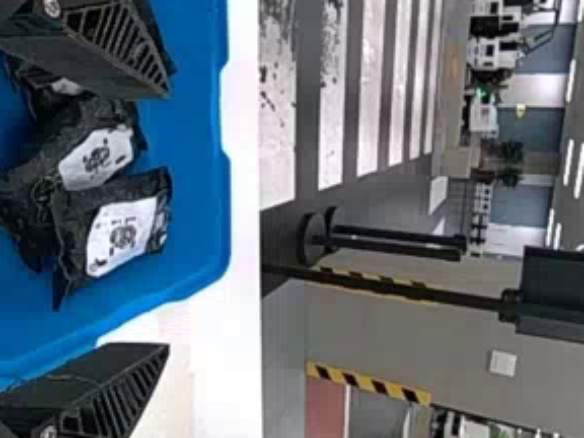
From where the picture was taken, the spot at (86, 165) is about 0.33m away.
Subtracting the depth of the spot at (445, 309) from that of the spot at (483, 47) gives 5.92m.
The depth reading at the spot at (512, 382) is 2.24m.
